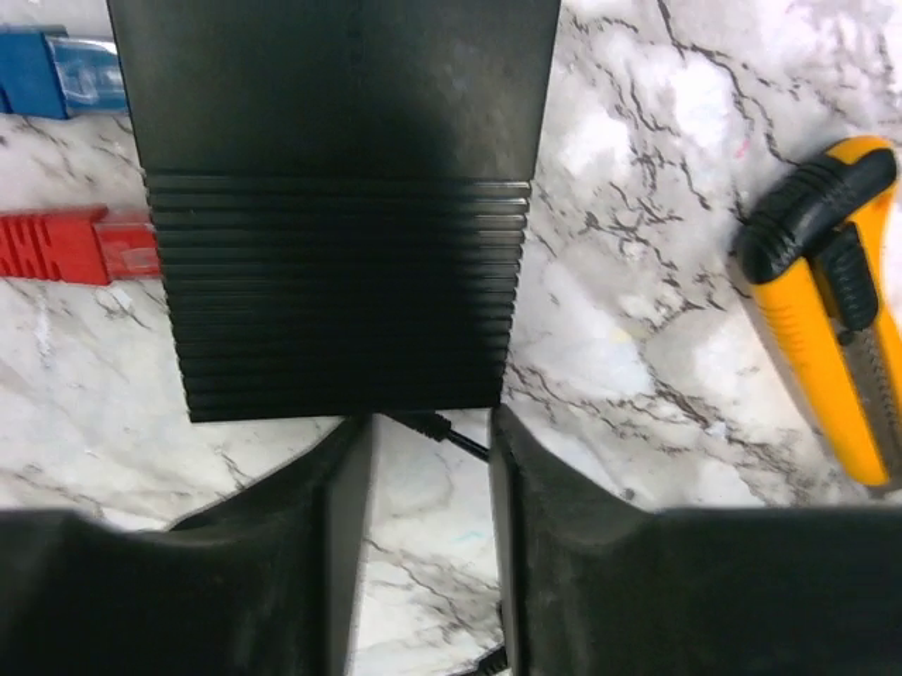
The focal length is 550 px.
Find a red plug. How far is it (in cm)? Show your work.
Pixel: (92, 245)
Edge pixels: (80, 209), (80, 282)
Apparent span = 282 - 209 = 73 px
True span ≈ 1.3 cm
Depth = focal length × true span / apparent span = 550 × 1.3 / 73 = 9.8 cm
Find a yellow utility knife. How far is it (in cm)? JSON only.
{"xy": [809, 242], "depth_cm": 12.9}
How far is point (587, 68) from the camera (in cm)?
11.5
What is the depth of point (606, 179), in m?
0.129
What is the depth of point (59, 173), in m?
0.107
